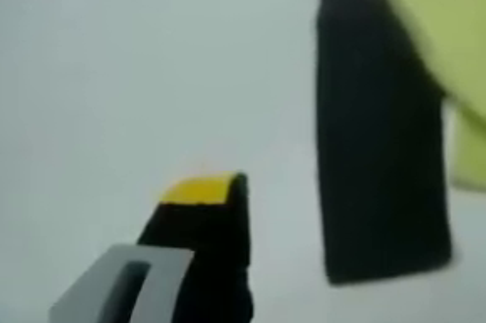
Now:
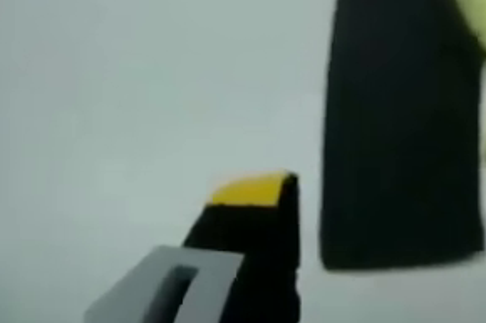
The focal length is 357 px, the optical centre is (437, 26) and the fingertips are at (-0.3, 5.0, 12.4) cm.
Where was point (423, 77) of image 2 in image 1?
[391, 121]
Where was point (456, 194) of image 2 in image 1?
[428, 215]
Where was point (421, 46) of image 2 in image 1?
[388, 93]
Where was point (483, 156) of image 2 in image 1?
[448, 182]
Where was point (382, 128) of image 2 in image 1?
[362, 168]
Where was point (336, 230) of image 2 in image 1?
[334, 254]
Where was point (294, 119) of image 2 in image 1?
[290, 170]
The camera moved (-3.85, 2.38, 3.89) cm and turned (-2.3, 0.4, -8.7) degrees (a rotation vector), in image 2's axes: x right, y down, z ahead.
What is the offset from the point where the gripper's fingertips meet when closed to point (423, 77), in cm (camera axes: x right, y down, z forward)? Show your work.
Same point in image 1: (391, 121)
Lens distortion: small
Corrected for the turn = (391, 121) rotated by (2.3, -0.4, 8.7) degrees = (376, 98)
Disparity in x = 376 - 423 = -47 px
Pixels from centre = 376 - 437 = -61 px
Depth = (focal length × move right - pixels from centre × move ahead) / disparity = (357 × (-3.85) - (-61) × 3.89) / (-47) = (-1374.45 - (-237.29)) / (-47) = -1137.16 / (-47) = 24.2 cm
Right of the camera = (x - centre x) × depth / focal length = (423 - 437) × 24.2 / 357 = -0.9 cm
Down from the camera = (y - centre y) × depth / focal length = (77 - 26) × 24.2 / 357 = 3.5 cm
From the fingertips = (right, down, depth) - fingertips = (-0.9, 3.5, 24.2) - (-0.3, 5.0, 12.4) = (-0.6, -1.5, 11.8) cm
Between the fingers? no
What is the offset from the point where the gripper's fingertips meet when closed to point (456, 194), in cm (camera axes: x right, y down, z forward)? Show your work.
Same point in image 1: (428, 215)
Lens distortion: too large to triangulate
Depth ≈ 18.5 cm
Right of the camera ≈ 1.1 cm
Down from the camera ≈ 9.5 cm
From the fingertips = (right, down, depth) - fingertips = (1.1, 9.5, 18.5) - (-0.3, 5.0, 12.4) = (1.4, 4.5, 6.1) cm
Between the fingers? no
